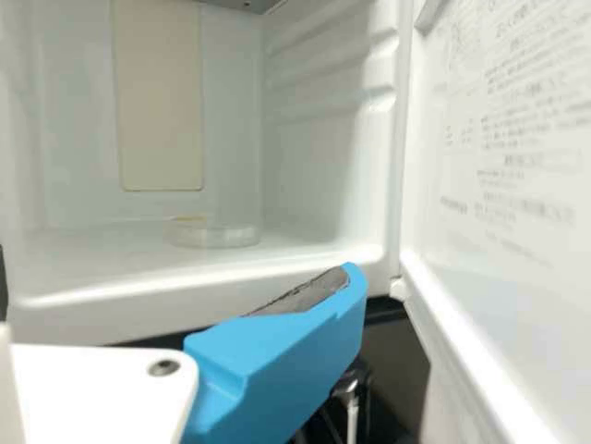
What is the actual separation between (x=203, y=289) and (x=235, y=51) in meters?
0.351

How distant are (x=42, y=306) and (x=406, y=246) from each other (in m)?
0.258

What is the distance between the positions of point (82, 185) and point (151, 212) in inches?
3.13

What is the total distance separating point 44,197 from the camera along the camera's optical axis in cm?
45.7

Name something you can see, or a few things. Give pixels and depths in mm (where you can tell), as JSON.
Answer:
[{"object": "pale panel", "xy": [159, 101], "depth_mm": 490}, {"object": "clear petri dish", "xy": [215, 236]}]

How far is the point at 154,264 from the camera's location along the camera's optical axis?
0.314 metres

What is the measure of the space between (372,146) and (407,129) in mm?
31

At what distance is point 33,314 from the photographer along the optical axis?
237mm

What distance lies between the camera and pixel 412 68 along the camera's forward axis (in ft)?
1.061

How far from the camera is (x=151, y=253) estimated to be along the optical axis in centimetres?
34.6

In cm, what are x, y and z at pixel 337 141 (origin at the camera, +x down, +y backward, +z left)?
(-7.6, -39.7, -4.0)

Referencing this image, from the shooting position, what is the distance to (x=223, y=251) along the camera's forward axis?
0.360 m

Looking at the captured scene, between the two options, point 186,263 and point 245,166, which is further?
point 245,166

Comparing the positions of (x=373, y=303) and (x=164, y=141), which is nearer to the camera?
(x=373, y=303)

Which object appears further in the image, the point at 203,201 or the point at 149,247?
the point at 203,201

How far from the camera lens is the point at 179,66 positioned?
0.494 m

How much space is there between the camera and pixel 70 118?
1.491 ft

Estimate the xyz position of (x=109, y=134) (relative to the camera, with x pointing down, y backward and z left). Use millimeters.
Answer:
(-98, -473, 210)
